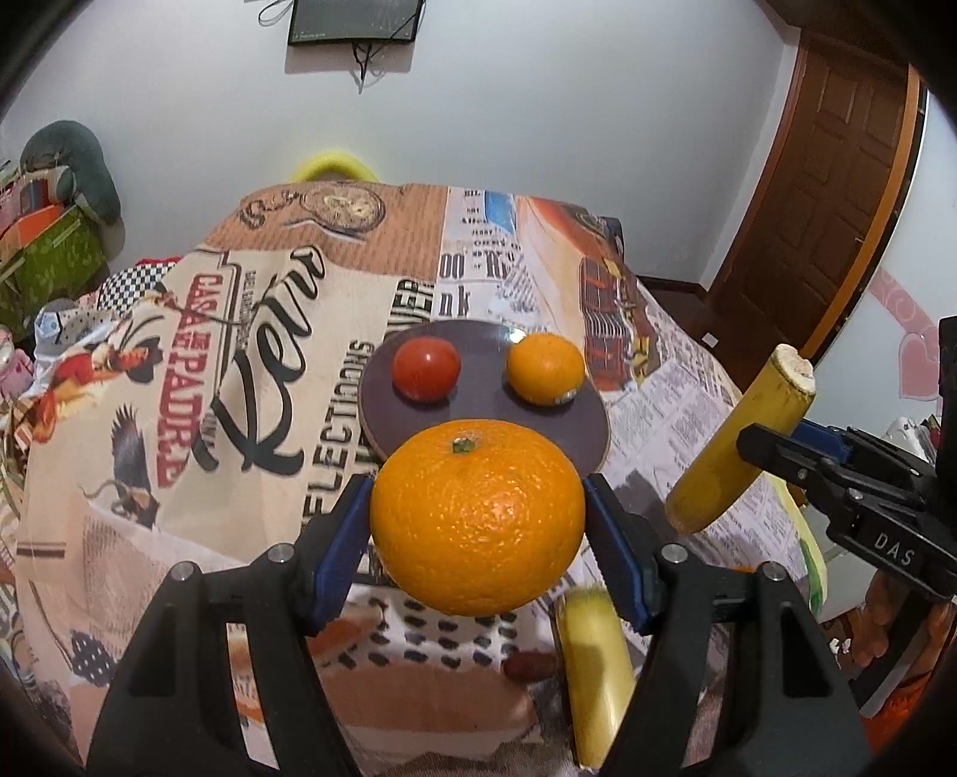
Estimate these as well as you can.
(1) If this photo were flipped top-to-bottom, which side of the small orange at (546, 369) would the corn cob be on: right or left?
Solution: right
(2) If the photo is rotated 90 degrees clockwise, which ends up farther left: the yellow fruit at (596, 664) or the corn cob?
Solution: the yellow fruit
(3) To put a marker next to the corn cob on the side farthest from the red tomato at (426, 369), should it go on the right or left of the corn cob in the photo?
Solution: right
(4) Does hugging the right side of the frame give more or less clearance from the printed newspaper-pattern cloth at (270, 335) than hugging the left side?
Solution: more
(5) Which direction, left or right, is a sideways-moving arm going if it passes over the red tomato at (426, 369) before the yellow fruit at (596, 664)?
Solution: right
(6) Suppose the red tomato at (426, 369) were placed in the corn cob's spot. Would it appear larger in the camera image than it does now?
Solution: yes
